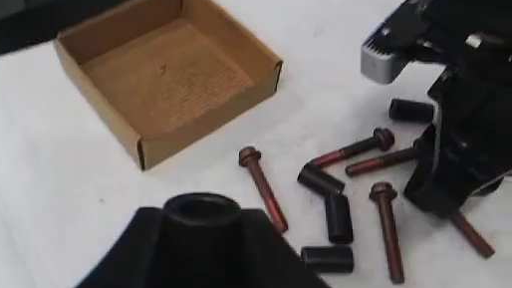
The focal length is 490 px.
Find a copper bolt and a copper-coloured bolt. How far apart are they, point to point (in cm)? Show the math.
Copper bolt: at (383, 139), depth ≈ 41.6 cm
Copper-coloured bolt: at (393, 158), depth ≈ 40.7 cm
Offset in the image plane ≈ 1.7 cm
Depth offset = 41.6 − 40.7 = 0.9 cm
Total distance = √(offset in the image plane² + depth offset²) = √(1.7² + 0.9²) = 1.9 cm
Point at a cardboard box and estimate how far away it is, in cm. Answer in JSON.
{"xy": [165, 66], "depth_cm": 49.3}
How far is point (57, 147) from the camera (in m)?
0.430
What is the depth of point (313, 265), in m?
0.346
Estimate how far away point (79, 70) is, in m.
0.436
